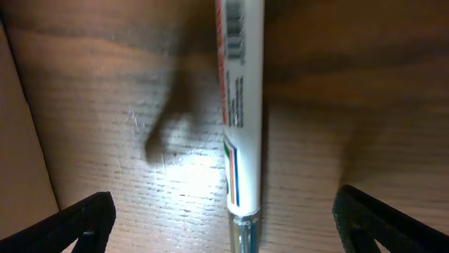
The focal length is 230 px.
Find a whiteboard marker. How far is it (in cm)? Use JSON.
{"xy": [239, 13], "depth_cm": 6.8}
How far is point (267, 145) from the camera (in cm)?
10.0
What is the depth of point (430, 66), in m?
0.08
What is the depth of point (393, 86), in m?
0.08
